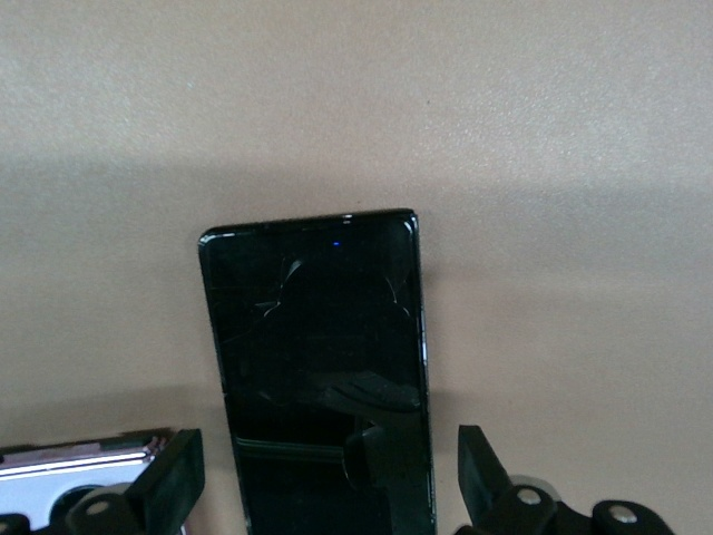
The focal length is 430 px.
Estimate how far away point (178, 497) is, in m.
0.130
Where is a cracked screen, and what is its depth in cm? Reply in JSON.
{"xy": [318, 336], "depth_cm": 14.6}
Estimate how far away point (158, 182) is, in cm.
13.9
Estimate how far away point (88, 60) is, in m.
0.129
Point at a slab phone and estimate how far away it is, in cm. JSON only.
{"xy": [326, 485], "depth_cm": 15.9}
